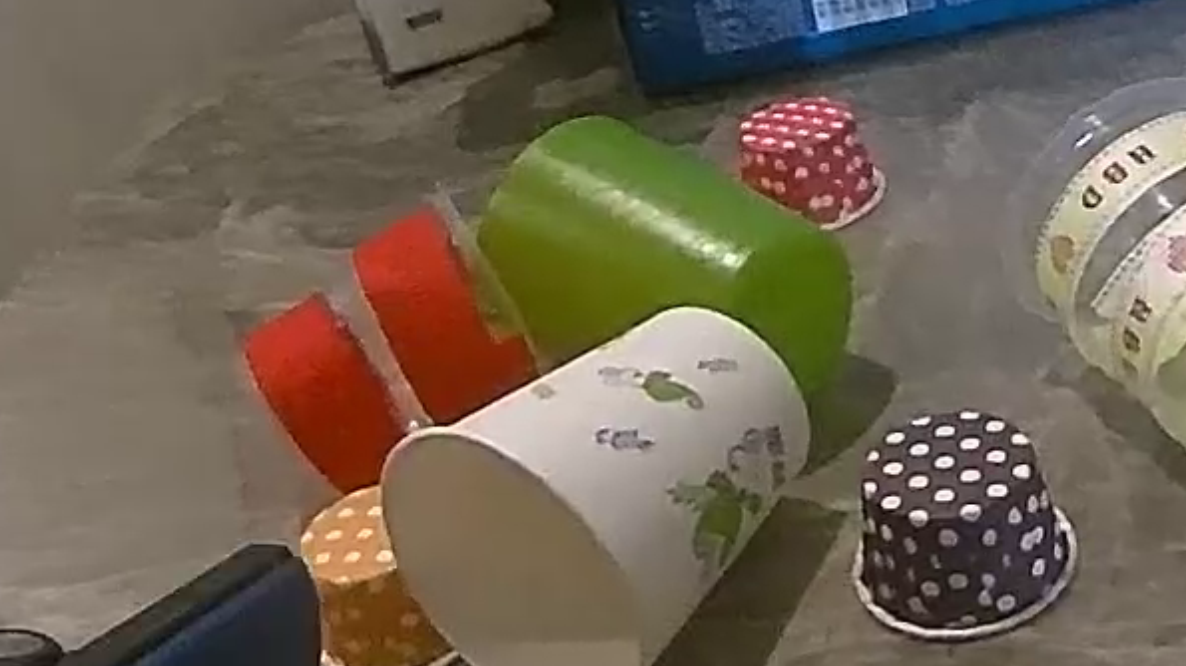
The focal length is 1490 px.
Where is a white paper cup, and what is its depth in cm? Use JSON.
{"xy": [563, 531], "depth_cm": 28.0}
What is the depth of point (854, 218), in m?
0.48
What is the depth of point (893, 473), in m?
0.31
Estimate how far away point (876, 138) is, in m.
0.53
